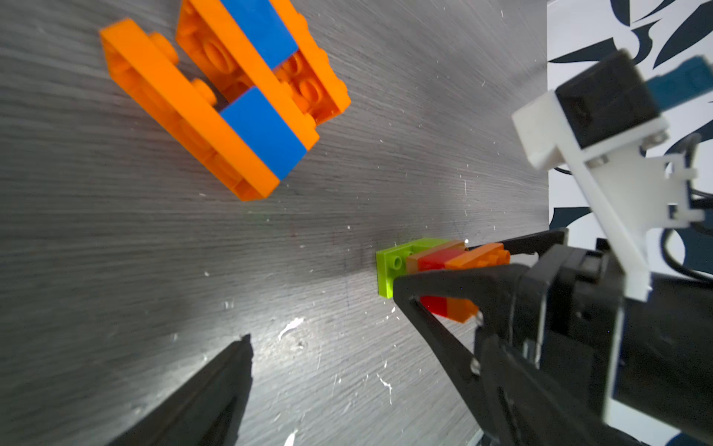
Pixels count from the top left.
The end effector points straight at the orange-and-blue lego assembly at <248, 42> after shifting 4.4cm left and 10.1cm up.
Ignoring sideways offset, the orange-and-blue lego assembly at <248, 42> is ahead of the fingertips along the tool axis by 5.4cm.
